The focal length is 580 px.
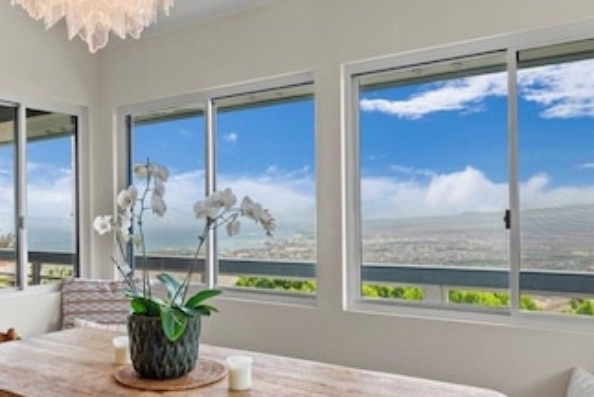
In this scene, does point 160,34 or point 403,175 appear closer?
point 403,175

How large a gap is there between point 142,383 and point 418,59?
2.06 m

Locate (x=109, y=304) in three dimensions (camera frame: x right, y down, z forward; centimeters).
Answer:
(-125, 70, 371)

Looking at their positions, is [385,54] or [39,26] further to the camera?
[39,26]

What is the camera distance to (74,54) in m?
3.94

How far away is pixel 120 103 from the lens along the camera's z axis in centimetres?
400

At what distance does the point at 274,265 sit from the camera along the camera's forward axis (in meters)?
3.49

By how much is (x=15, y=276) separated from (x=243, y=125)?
1.77m

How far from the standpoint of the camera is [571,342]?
2495mm

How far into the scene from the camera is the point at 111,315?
3699 mm

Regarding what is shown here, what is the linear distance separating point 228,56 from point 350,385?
2325 mm

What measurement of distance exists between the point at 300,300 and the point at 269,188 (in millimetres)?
704

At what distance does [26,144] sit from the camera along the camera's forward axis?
12.1 ft

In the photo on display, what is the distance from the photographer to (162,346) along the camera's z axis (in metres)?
1.78

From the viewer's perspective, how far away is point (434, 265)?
295 cm

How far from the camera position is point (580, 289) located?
2.59 m

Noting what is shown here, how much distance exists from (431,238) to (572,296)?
0.67 meters

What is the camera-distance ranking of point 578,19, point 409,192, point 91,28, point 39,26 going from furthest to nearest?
point 39,26 → point 409,192 → point 578,19 → point 91,28

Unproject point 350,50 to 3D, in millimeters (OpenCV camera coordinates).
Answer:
(268, -771, 3075)

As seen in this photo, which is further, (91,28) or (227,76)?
(227,76)

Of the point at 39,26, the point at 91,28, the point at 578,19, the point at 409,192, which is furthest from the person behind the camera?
the point at 39,26

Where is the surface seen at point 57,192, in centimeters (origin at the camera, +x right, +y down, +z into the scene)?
(-169, -4, 393)

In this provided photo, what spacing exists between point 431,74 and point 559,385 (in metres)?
1.56
